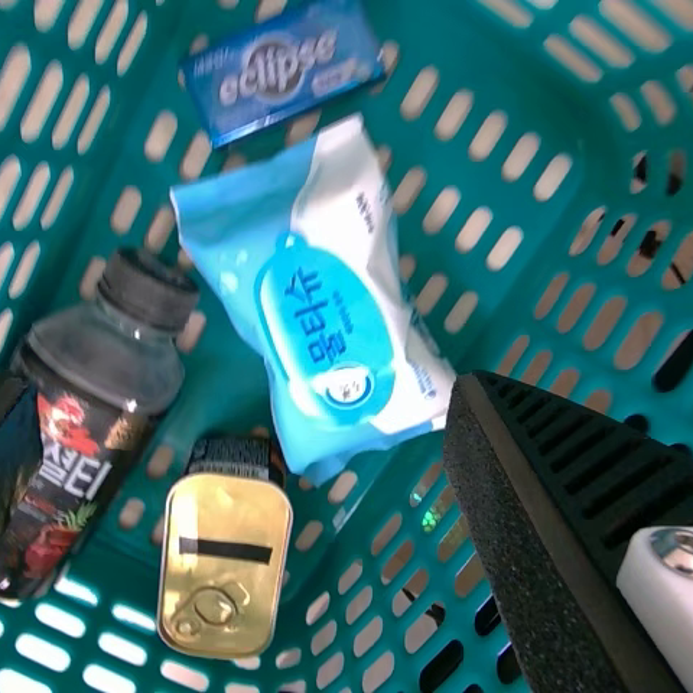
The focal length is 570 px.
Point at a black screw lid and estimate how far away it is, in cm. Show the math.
Position in the image: (139, 285)
Edges: (106, 266), (190, 311)
Size in pixels = sqrt((190 - 106)**2 + (311 - 266)**2) = 95 px
Physical size ~ 3.7 cm
Distance = focal length * physical size / size in pixels = 570 * 3.7 / 95 = 22.2 cm
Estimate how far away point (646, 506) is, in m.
0.074
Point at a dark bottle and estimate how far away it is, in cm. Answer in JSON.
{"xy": [103, 364], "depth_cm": 21.9}
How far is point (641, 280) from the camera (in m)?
0.200
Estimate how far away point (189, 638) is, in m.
0.269
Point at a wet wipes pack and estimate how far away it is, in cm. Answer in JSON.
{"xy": [289, 234], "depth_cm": 21.0}
